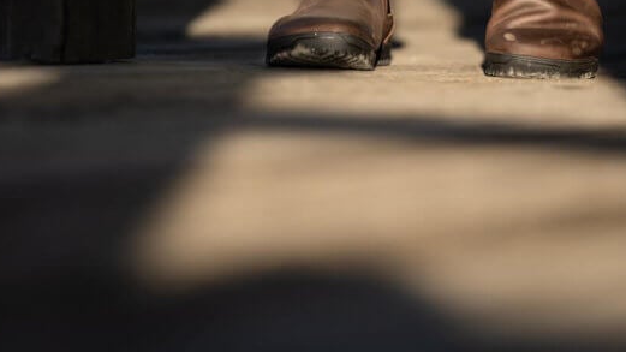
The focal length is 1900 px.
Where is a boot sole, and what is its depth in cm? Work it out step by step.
Pixel: (326, 52)
Edges: (267, 51), (389, 54)
Span in the image = √((389 − 267)² + (54 − 51)²) = 122 px
Physical span ≈ 11.6 cm
Depth = focal length × physical span ÷ span in the image = 1900 × 11.6 ÷ 122 = 180.7 cm
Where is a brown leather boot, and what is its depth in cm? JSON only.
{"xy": [542, 4], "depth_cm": 182.1}
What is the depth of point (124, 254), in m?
1.199
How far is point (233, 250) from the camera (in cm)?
121.0
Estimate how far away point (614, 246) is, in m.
1.243
